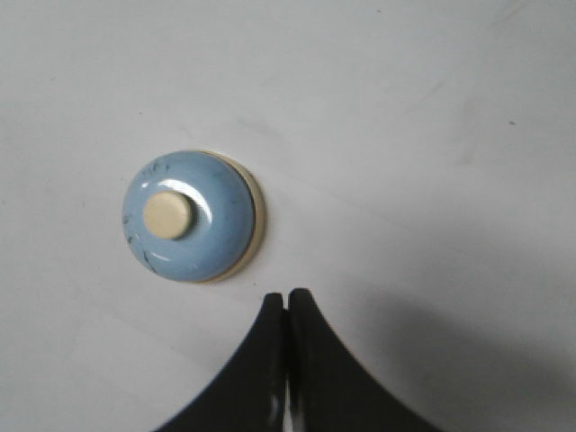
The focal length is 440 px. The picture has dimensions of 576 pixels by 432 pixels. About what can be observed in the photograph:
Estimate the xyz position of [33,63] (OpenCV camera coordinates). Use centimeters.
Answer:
(-13.6, -7.7, 24.3)

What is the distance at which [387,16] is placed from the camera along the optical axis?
214 millimetres

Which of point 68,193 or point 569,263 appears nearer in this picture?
point 569,263

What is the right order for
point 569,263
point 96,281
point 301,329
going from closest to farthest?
point 301,329, point 569,263, point 96,281

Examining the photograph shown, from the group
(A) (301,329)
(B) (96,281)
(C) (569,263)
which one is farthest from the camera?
(B) (96,281)

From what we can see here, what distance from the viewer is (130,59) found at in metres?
0.234

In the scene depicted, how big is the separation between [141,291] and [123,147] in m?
0.075

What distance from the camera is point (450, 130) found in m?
0.207

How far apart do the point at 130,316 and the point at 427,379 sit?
0.147 metres

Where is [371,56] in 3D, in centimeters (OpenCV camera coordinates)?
(4.1, -7.2, 21.4)

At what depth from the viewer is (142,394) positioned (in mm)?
224

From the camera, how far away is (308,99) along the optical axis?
218 millimetres

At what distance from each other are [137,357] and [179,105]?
13.0cm

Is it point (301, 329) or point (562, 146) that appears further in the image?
point (562, 146)

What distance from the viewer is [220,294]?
8.68 inches

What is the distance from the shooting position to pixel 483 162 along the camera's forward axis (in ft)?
0.669

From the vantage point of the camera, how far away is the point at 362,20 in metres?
0.216

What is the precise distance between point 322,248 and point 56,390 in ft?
0.513

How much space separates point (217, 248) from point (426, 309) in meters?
0.100

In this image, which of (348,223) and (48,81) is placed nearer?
(348,223)

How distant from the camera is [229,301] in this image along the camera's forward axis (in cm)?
22.0

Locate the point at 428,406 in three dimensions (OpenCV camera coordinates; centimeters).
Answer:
(6.5, 9.1, 20.3)

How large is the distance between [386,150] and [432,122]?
0.024 metres
